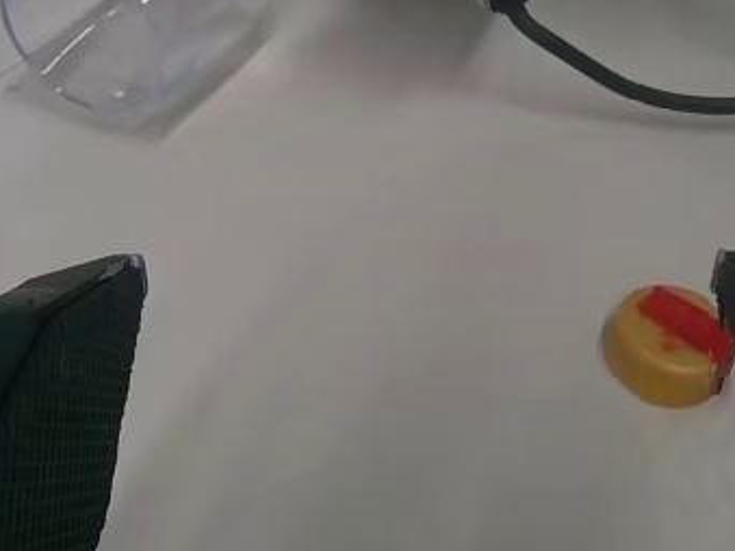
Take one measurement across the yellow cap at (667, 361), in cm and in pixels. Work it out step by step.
Physical span ≈ 3.0 cm
Edges: (667, 287), (667, 406)
Span in the image = 406 - 287 = 119 px
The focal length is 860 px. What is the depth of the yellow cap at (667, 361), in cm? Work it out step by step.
Distance from the camera = focal length * physical span / span in the image = 860 * 3.0 / 119 = 21.7 cm
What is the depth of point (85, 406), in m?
0.08
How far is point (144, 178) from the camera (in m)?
0.27
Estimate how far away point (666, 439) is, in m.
0.21
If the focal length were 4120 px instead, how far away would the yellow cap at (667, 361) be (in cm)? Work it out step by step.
Distance from the camera = focal length * physical span / span in the image = 4120 * 3.0 / 119 = 103.9 cm
